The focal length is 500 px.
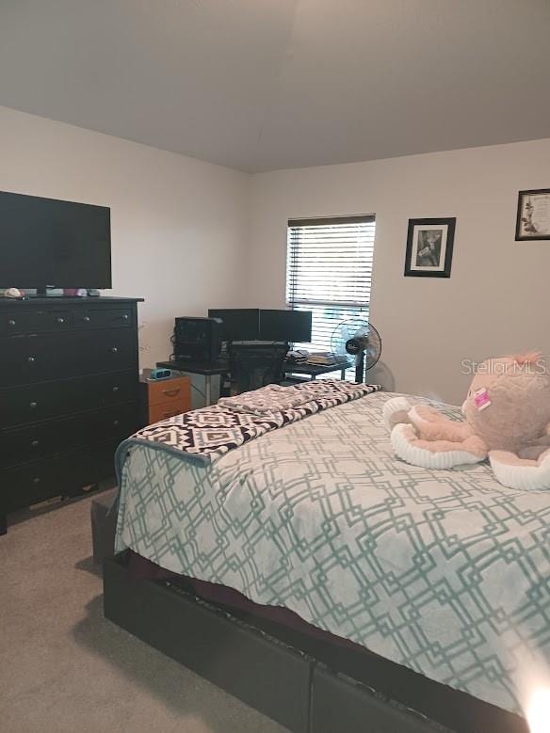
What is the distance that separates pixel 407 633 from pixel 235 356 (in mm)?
2765

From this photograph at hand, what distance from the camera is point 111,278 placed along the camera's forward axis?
11.5 feet

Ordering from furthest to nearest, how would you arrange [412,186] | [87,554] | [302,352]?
1. [302,352]
2. [412,186]
3. [87,554]

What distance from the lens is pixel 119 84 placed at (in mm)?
2709

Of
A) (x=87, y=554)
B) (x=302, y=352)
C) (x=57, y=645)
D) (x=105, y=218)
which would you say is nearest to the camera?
(x=57, y=645)

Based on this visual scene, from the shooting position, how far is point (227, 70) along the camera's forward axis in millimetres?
2533

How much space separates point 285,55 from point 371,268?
2216 mm

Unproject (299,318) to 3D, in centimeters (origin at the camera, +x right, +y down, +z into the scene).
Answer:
(23, -44, 456)

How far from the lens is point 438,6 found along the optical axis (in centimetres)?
192

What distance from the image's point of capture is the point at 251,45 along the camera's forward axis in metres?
2.29

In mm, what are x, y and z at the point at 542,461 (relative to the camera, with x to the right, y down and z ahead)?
(814, 289, 1507)

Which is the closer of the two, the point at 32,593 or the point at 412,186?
the point at 32,593

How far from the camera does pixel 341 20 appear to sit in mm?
2068

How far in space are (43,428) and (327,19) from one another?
8.30 ft

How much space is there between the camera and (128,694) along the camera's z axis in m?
1.73

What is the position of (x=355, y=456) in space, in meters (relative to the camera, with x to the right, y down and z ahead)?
(0.30, 0.33, 1.83)

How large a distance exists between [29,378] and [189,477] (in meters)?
1.51

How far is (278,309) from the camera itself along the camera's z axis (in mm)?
4941

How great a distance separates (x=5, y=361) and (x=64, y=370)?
1.16 ft

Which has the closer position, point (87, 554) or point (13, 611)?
point (13, 611)

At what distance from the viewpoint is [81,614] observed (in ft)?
7.00

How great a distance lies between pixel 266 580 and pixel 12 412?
6.18 ft

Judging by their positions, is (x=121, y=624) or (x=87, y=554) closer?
(x=121, y=624)
